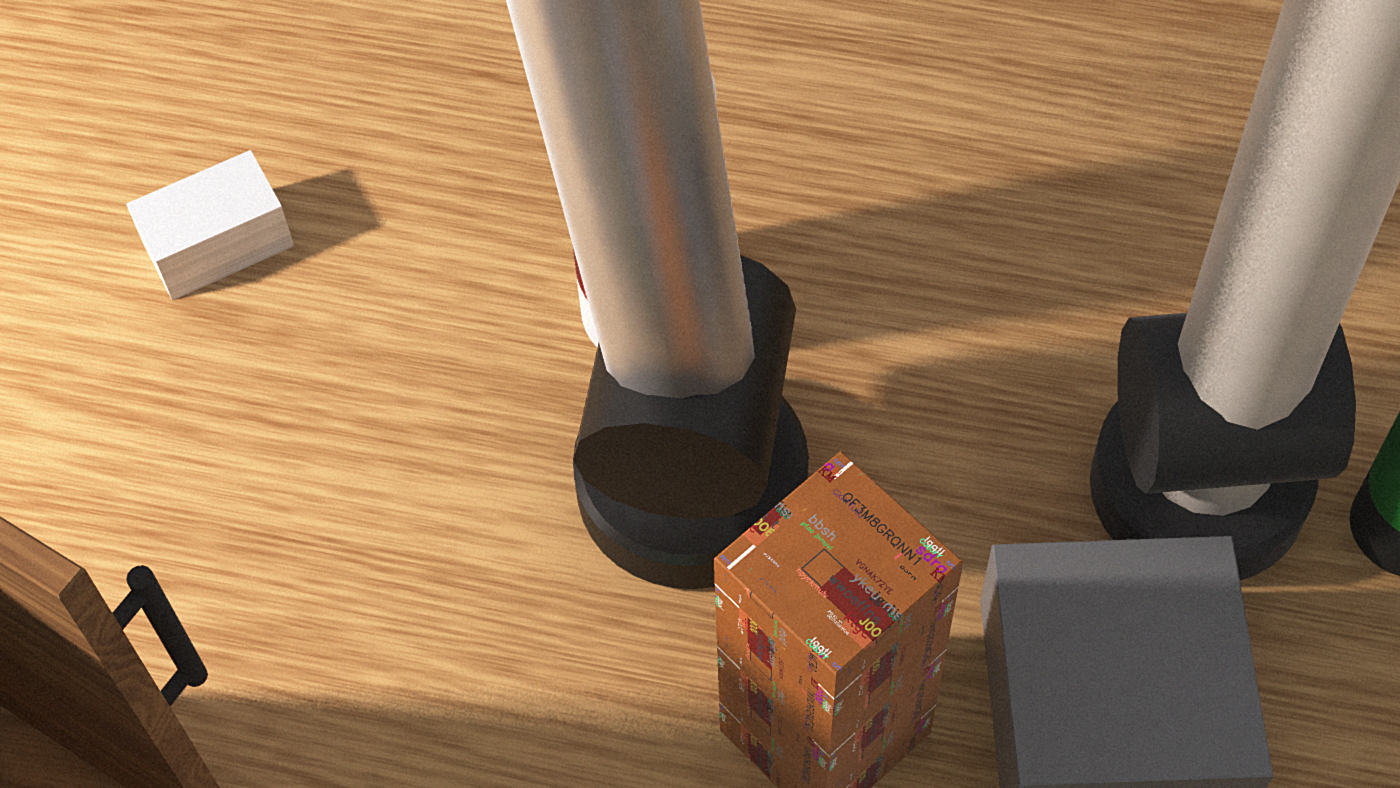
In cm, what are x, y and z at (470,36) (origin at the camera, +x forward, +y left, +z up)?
(127.3, 13.5, 21.0)

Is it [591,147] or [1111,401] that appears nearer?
[591,147]

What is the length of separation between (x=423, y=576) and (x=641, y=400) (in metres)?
0.191

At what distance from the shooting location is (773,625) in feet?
2.891

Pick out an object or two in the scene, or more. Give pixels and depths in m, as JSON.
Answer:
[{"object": "box", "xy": [1122, 666], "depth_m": 0.996}]

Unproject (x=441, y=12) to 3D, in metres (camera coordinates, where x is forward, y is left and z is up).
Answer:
(1.283, 0.153, 0.226)

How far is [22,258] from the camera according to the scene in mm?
1201

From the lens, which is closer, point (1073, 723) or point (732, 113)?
point (1073, 723)

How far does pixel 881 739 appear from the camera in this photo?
985 millimetres

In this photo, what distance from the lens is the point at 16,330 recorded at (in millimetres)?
1177

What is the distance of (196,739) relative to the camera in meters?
1.056

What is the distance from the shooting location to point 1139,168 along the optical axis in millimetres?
1215

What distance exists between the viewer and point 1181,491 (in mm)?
1059

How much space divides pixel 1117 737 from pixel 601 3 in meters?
0.433

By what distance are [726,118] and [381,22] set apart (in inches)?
8.53

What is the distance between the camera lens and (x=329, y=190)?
1.220 meters

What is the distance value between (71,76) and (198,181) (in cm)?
14.6

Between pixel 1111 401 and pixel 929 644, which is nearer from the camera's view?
pixel 929 644
